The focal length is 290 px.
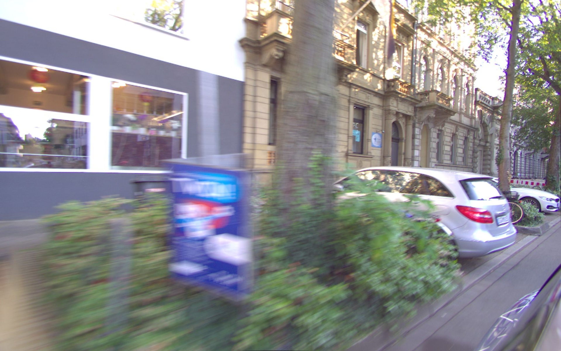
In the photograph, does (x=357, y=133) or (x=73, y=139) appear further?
(x=357, y=133)

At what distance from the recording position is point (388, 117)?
47.9 ft

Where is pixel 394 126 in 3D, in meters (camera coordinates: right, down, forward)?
(6.69, -2.47, 16.42)

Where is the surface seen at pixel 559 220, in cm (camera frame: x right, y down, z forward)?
(945, 155, 971)

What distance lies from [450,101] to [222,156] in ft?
62.1

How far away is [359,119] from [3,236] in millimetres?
12870

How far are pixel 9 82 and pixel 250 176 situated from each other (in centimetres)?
1138

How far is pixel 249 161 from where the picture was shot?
2230mm

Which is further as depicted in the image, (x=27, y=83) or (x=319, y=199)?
(x=27, y=83)

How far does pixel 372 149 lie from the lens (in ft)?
46.0

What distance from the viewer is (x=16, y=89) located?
994 cm

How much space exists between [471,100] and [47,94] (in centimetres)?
2658

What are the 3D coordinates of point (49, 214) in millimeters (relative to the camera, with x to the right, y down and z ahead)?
(-3010, 543, 3844)

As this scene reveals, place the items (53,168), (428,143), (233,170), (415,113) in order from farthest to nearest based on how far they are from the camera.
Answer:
(428,143), (415,113), (53,168), (233,170)

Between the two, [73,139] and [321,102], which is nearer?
[321,102]

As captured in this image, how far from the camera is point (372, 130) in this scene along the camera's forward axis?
552 inches

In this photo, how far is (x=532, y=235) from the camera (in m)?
7.26

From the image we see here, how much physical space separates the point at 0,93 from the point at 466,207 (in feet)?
44.3

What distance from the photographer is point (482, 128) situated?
24766mm

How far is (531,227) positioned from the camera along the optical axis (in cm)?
754

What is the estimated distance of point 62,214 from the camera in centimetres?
345

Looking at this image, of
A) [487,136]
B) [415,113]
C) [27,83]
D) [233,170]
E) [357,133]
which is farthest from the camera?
[487,136]

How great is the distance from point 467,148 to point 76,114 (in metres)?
25.4
